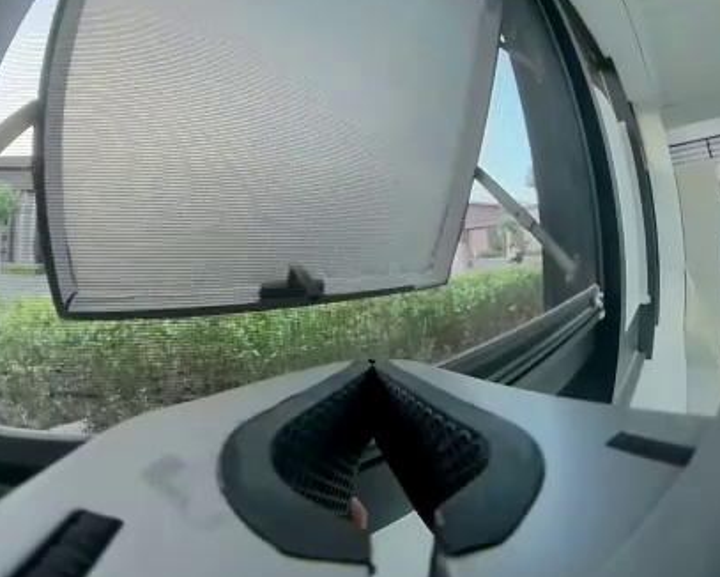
**Is distance camera to the surface at <292, 114> smaller than 80 centimeters? Answer yes or no.**
yes

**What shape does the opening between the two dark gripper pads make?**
It makes an upside-down V shape.

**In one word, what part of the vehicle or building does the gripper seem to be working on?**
Window

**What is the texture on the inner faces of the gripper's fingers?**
They have a grid-like texture of small raised or recessed cells.

**ok so the surface at <213, 78> and the surface at <469, 46>, which one is further away from the camera in this shot
Answer in a sentence.**
Looking at the surface at <213, 78> and the surface at <469, 46>, the one further back is the surface at <469, 46>.

**Verify: the surface at <556, 69> has smaller depth from the camera than the surface at <506, 100>. Answer yes or no.**
yes

**Estimate the camera's range to the spot @ <298, 285>. Answer in a sentence.**
The spot @ <298, 285> has a depth from the camera of 49.0 centimeters.

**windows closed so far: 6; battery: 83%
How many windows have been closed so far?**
6 windows

